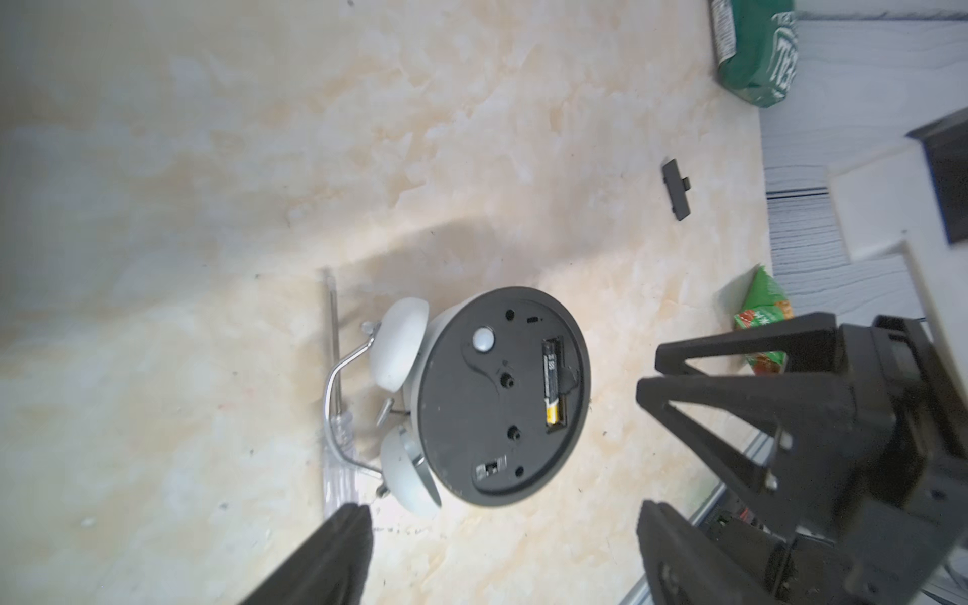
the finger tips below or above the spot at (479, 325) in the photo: below
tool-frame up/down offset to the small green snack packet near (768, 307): 2.8 inches down
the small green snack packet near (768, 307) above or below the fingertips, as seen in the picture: above
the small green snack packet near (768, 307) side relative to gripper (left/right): right
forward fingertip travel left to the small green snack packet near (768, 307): 10.8 inches
